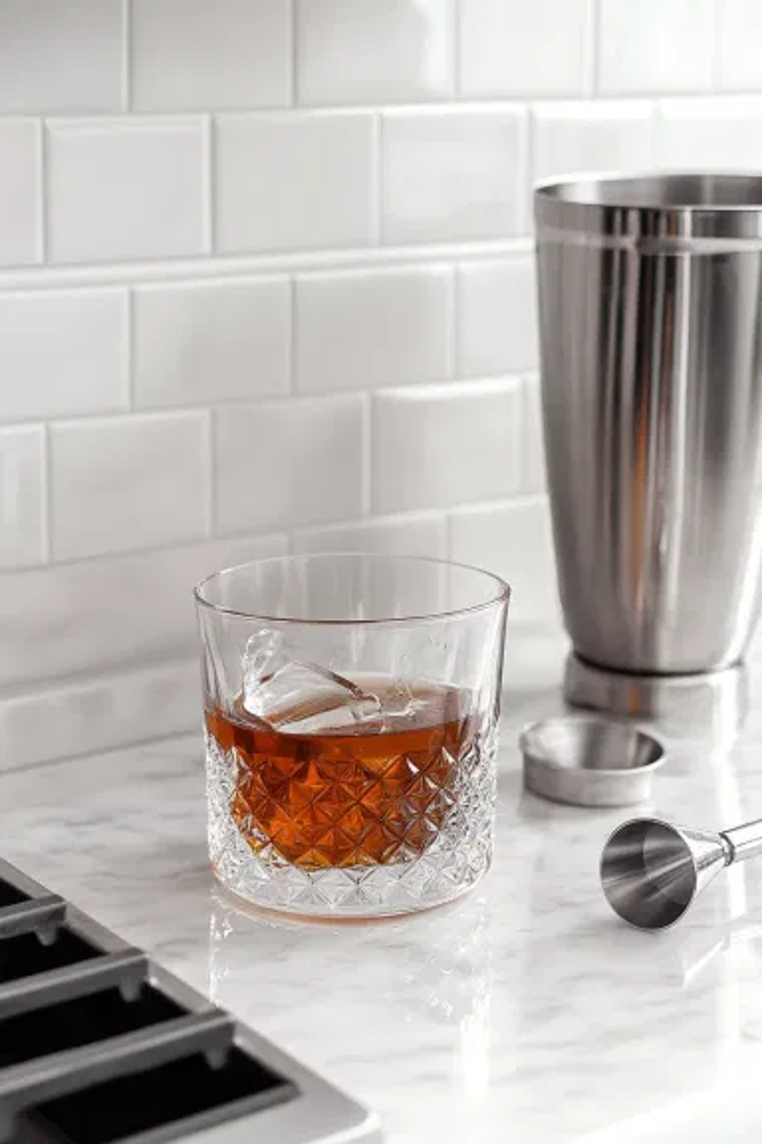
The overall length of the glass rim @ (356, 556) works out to 8.6 cm.
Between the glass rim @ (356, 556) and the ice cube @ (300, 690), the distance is 9.6 cm.
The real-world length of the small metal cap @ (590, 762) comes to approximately 4.0 cm.
